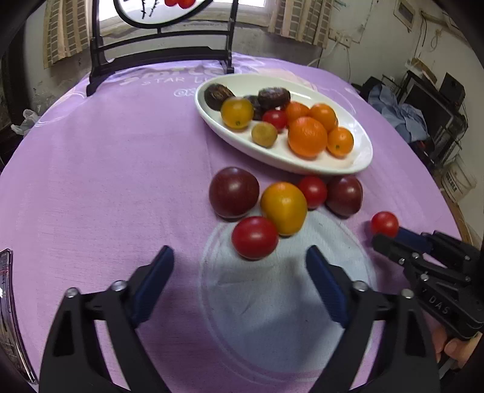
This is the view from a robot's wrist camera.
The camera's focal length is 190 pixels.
[request] Which horizontal direction does the black stand @ (168, 56) take toward the dark red tomato @ (254, 236) in this image, right or left?
[reply] right
[request] With the gripper camera view in mind, would the dark red tomato @ (254, 236) be wider than 0.6 inches? Return a boolean.
[reply] True
[request] The white oval plate @ (274, 156) is fixed in place; which horizontal direction should the black stand @ (168, 56) be shifted to reach it?
[reply] right
[request] Using the dark red tomato @ (254, 236) as the anchor, which vertical direction in the image is the white oval plate @ (274, 156)? Answer up or down.
[reply] up
[request] Which is it in the photo: is the white oval plate @ (274, 156) up or down from the black stand @ (168, 56)?
[reply] down
[request] Tell me whether the white oval plate @ (274, 156) has to head closer to the camera or farther from the camera to reach the black stand @ (168, 56).
[reply] farther
[request] Does moving the black stand @ (168, 56) to where the dark red tomato @ (254, 236) is mean moving it farther from the camera or closer to the camera?
[reply] closer
